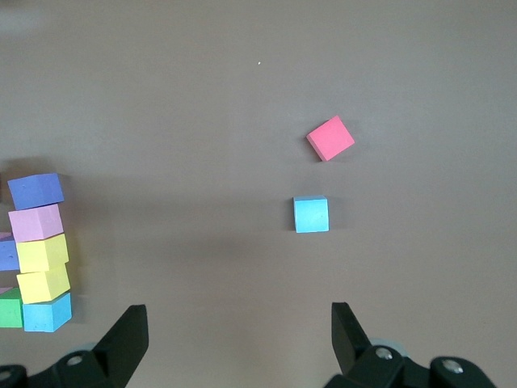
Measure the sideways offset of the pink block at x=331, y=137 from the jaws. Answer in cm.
For the pink block at x=331, y=137: 14.0 centimeters to the right.

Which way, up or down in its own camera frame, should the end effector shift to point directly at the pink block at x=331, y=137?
Up in the wrist-cam view.

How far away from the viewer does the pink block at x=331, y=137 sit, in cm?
It's about 55.3 centimeters away.

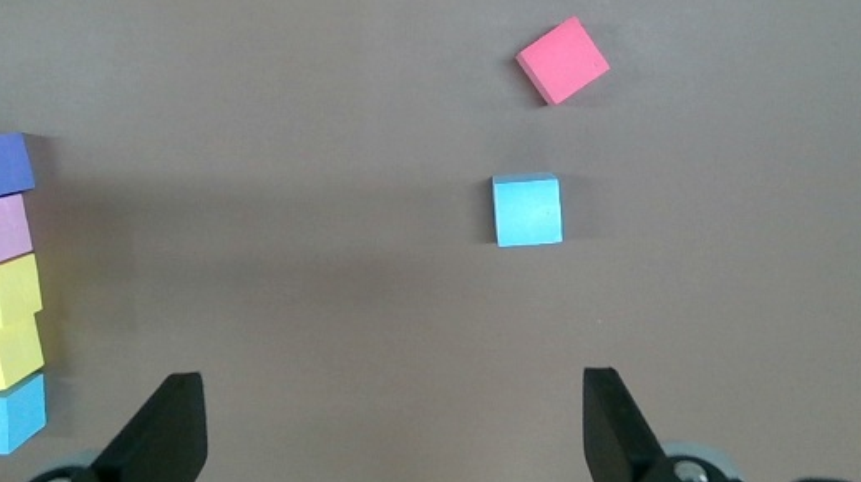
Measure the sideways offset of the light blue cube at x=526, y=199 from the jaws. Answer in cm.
For the light blue cube at x=526, y=199: 9.7 centimeters to the right.

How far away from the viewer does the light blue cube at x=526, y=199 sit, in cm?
It's about 59.4 centimeters away.

